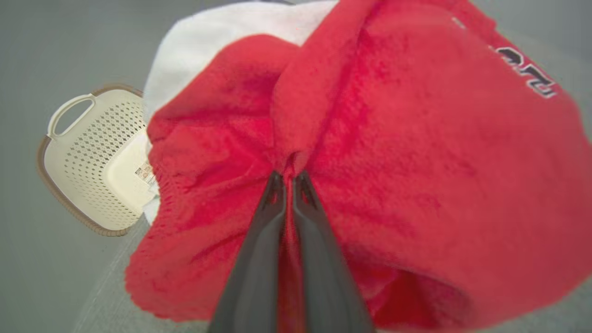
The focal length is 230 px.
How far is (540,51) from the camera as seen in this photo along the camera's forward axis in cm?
19.5
